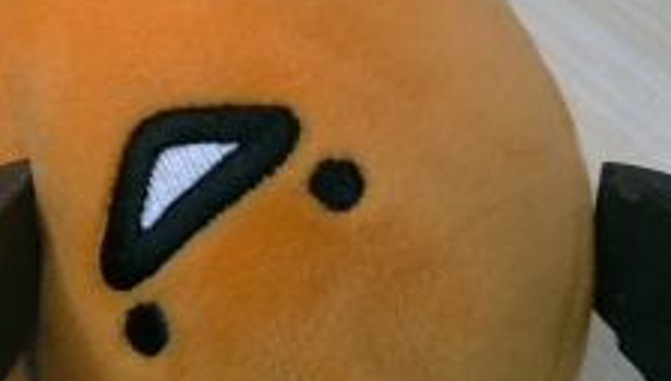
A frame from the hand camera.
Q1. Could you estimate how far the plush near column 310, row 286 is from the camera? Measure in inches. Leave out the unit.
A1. 2.9

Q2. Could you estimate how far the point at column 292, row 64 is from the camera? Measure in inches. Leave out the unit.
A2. 3.0

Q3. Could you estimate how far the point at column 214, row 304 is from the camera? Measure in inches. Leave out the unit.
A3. 2.9

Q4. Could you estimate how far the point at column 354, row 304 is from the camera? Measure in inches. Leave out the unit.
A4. 3.0

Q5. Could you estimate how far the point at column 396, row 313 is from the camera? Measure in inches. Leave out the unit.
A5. 3.0

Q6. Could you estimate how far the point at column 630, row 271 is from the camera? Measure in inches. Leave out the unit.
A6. 3.6

